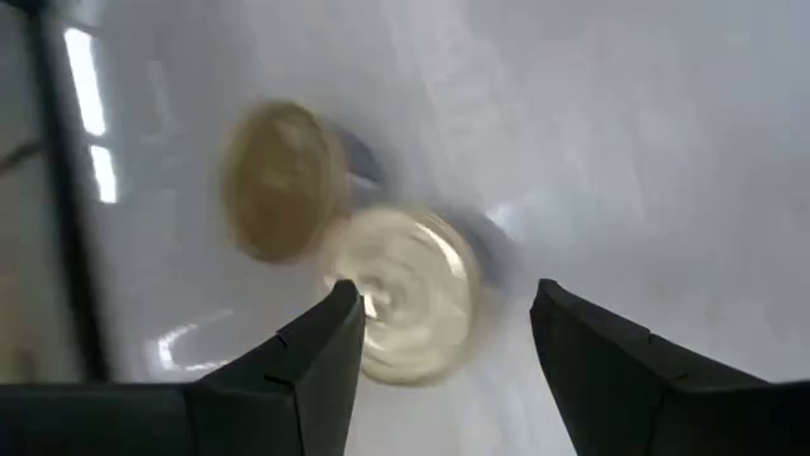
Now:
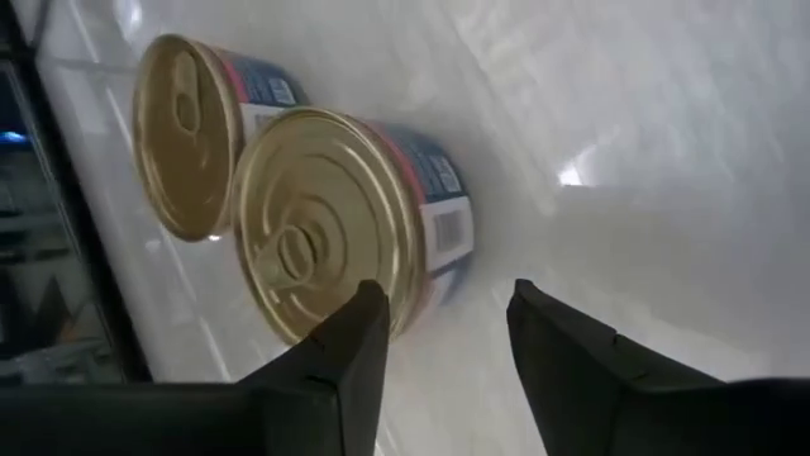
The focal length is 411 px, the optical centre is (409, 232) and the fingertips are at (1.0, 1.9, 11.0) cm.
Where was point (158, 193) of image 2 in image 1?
[240, 219]
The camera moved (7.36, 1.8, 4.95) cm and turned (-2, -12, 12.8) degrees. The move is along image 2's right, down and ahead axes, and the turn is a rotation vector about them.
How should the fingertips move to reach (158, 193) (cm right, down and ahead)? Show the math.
Match in image 1: (240, 219)
Lens distortion: small
Corrected for the turn = (240, 219) rotated by (2, 12, -12.8) degrees = (333, 232)
Disparity in x = 333 - 158 = 175 px
Pixels from centre = 333 - 409 = -76 px
Depth = (focal length × move right - pixels from centre × move ahead) / disparity = (411 × 7.36 - (-76) × 4.95) / 175 = (3024.96 - (-376.2)) / 175 = 3401.16 / 175 = 19.4 cm
Right of the camera = (x - centre x) × depth / focal length = (158 - 409) × 19.4 / 411 = -11.8 cm
Down from the camera = (y - centre y) × depth / focal length = (193 - 232) × 19.4 / 411 = -1.8 cm
From the fingertips = (right, down, depth) - fingertips = (-11.8, -1.8, 19.4) - (1.0, 1.9, 11.0) = (-12.8, -3.7, 8.4) cm
Between the fingers? no
